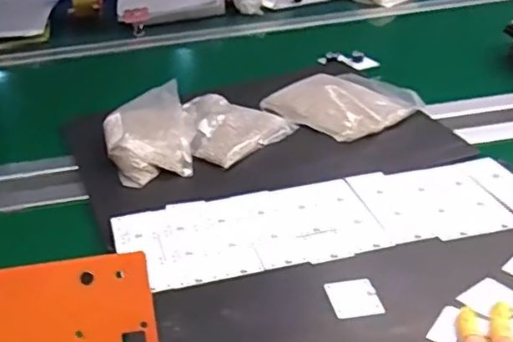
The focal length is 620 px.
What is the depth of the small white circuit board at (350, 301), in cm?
58.8
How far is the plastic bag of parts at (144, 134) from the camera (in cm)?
85.1
